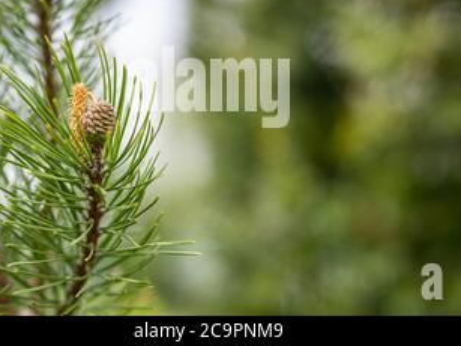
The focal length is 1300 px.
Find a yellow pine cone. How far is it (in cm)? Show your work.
Pixel: (78, 109)
Edge pixels: (75, 139), (80, 83)
Span in pixels = √((80 − 75)² + (139 − 83)²) = 56 px
Real span ≈ 2.0 cm
Depth = focal length × real span / span in pixels = 1300 × 2.0 / 56 = 46.4 cm
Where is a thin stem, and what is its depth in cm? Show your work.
Pixel: (90, 235)
Edge pixels: (71, 313), (102, 148)
Span in pixels = √((102 − 71)² + (313 − 148)²) = 168 px
Real span ≈ 6.5 cm
Depth = focal length × real span / span in pixels = 1300 × 6.5 / 168 = 50.3 cm
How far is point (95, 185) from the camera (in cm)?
47.9
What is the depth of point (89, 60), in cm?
60.3
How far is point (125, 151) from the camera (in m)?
0.48
